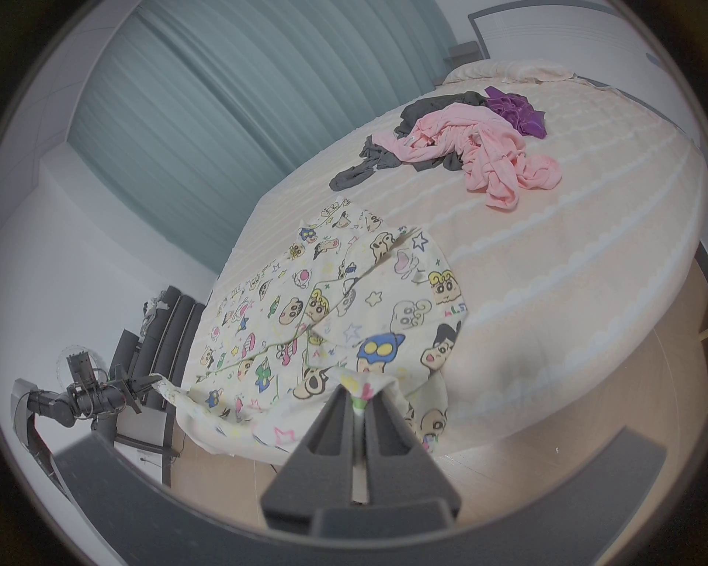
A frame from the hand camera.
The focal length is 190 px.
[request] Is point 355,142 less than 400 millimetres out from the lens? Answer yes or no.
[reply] no
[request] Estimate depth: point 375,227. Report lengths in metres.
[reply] 0.299 metres
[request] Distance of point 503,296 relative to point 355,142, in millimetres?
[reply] 939 millimetres
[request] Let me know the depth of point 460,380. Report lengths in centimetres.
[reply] 14.5 centimetres
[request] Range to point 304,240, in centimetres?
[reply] 40.7 centimetres
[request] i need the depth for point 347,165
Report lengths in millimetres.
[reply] 603 millimetres
